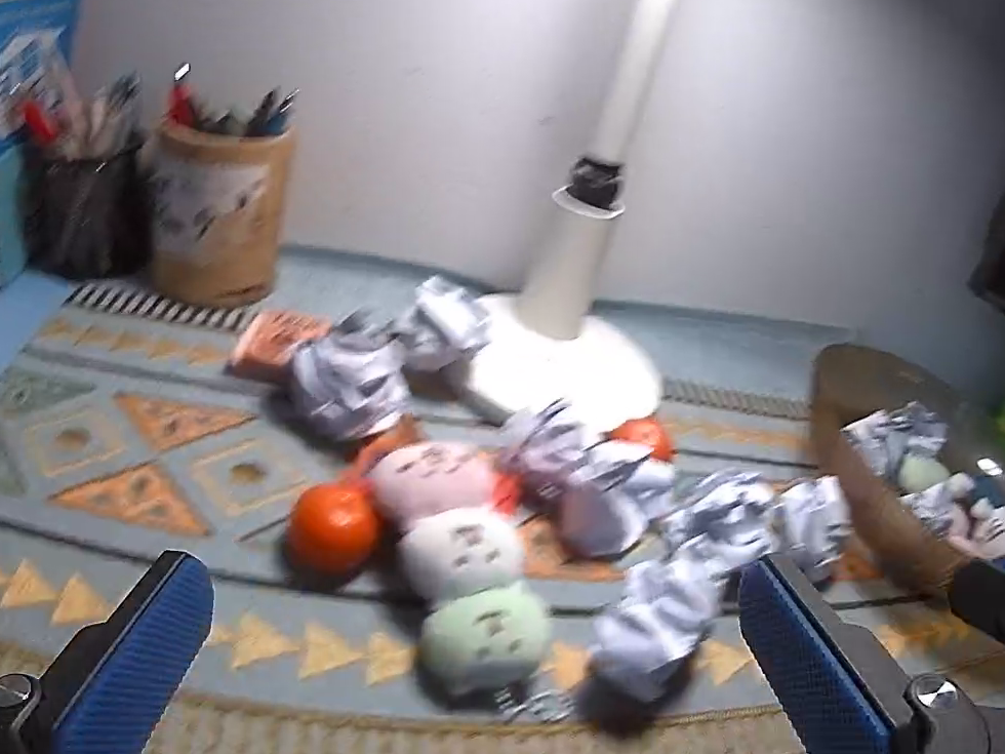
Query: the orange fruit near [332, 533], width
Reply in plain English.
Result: Best guess: 3.9 cm.
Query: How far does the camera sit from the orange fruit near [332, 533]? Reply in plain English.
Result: It's roughly 25.0 cm from the lens.
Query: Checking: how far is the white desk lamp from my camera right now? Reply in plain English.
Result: Its depth is about 44.5 cm.
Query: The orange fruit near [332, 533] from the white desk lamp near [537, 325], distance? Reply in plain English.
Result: Looks like 24.3 cm.
